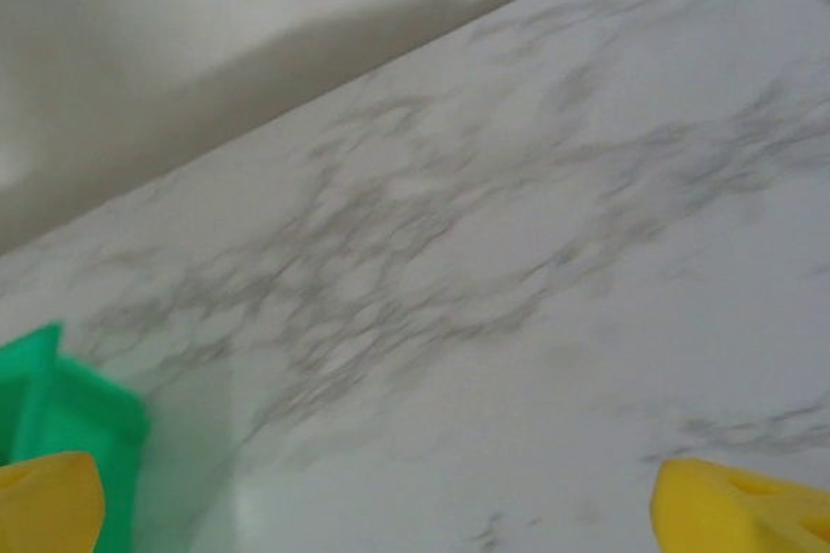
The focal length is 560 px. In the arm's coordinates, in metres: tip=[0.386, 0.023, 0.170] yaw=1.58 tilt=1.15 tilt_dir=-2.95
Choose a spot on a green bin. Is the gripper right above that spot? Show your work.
Green bin: at (99, 418)
Spot straight below the gripper: below the image
Gap right in the image ≈ -0.207 m
Gap up in the image ≈ 0.094 m
Image right, in the arm's axes = (cos(yaw), sin(yaw)) = (cos(1.58), sin(1.58)) = (-0.009, 1.000)
Image up, in the arm's axes = (-sin(yaw), cos(yaw)) = (-1.000, -0.009)
Move = gap right × image right + gap up × image up = -0.207 × (-0.009, 1.000) + 0.094 × (-1.000, -0.009) = (-0.092, -0.208) m
Goal = tip + move = (0.386, 0.023) + (-0.092, -0.208) = (0.294, -0.185) m
Length of the move = √((-0.092)² + (-0.208)²) = 0.227 m
Lined up (within 0.02 m)? 0.227 ≥ 0.02, so no
